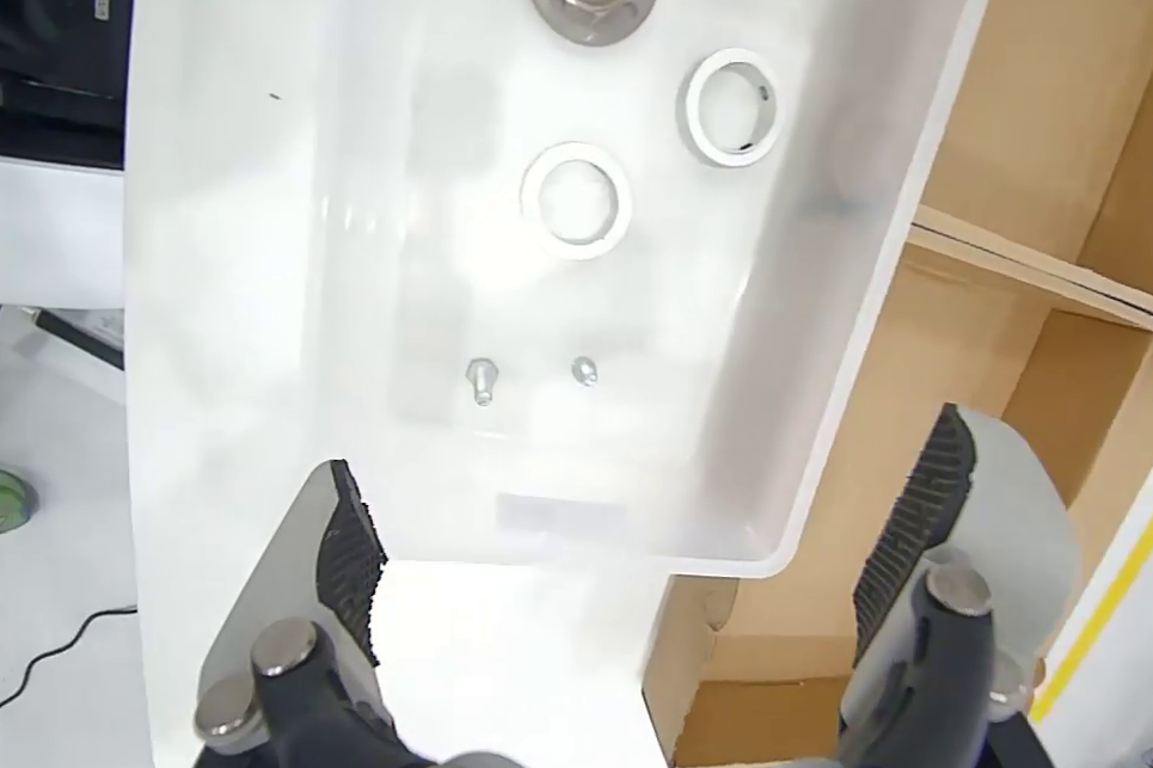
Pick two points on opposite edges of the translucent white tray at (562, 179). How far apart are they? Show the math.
Real size ~ 23.9 cm
Edge pixels: (318, 166), (916, 198)
Size in the image = sqrt((916 - 318)**2 + (198 - 166)**2) = 599 px
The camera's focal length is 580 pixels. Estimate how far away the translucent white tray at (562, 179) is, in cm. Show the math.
Depth = focal length * real size / size in the image = 580 * 23.9 / 599 = 23.1 cm
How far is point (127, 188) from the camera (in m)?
0.218
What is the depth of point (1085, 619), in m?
1.729
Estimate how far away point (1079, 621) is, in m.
1.729
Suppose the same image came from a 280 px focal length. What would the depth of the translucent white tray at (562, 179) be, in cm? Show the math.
Depth = focal length * real size / size in the image = 280 * 23.9 / 599 = 11.2 cm
